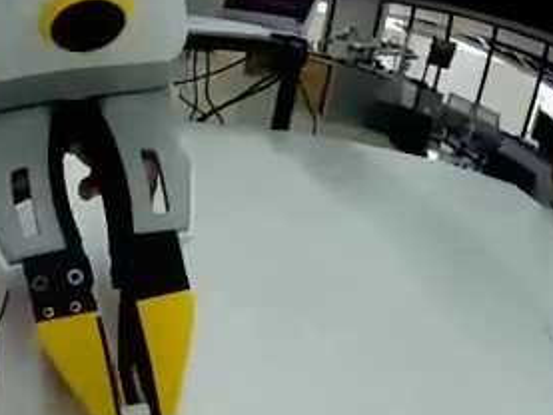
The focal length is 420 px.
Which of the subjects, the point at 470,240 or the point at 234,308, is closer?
the point at 234,308

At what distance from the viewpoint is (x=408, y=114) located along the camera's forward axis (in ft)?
15.777

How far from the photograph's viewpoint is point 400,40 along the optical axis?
5.792 metres

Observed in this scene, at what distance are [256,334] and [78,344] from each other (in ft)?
0.379

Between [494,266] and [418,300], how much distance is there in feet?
0.609

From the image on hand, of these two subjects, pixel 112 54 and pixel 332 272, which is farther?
pixel 332 272

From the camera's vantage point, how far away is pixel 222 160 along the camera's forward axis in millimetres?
464

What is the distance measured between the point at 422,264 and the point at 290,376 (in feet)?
0.691

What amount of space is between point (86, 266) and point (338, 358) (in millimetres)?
149

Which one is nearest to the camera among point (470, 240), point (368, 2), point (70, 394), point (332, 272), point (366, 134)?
point (70, 394)

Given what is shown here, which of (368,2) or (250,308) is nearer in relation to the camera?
(250,308)

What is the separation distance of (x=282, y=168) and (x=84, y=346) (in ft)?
1.258

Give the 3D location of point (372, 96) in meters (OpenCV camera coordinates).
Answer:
(1.262, -1.425, 5.174)

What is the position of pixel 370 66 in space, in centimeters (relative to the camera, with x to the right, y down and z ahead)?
(130.8, -186.6, 528.0)

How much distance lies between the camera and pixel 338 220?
392 mm

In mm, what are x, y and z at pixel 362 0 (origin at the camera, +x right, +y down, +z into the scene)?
(1473, -3123, 5759)

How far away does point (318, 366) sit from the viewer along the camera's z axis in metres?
0.211

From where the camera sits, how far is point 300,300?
0.260 metres

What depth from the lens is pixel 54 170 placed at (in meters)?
0.142

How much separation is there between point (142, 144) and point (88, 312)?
0.219ft

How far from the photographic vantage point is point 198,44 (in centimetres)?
55.4

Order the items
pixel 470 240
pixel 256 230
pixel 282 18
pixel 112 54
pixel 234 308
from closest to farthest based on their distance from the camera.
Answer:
pixel 112 54 → pixel 234 308 → pixel 256 230 → pixel 470 240 → pixel 282 18

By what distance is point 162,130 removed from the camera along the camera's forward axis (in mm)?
160
